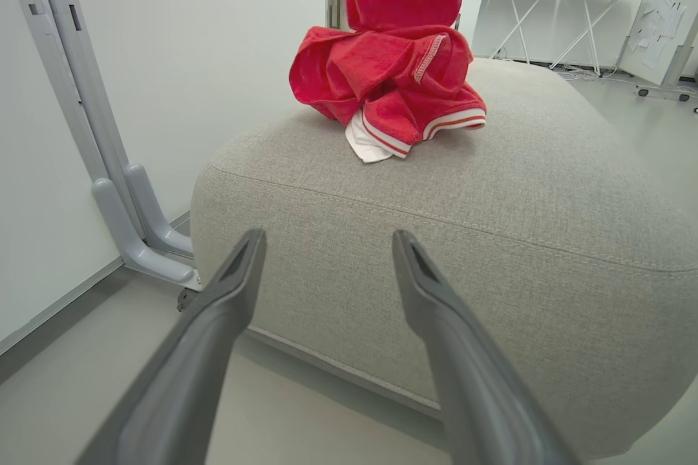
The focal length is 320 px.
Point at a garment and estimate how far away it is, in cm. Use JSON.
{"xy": [378, 75], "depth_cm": 30.8}
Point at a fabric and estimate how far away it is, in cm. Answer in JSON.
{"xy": [573, 259], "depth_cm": 24.2}
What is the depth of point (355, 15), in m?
0.31
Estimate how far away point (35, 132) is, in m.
0.43
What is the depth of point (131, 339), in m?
0.54
